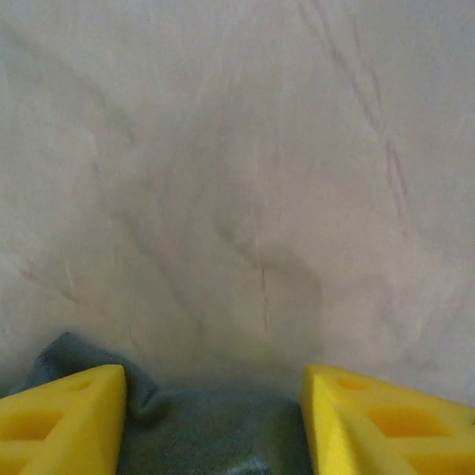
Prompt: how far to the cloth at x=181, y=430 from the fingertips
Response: 0.012 m

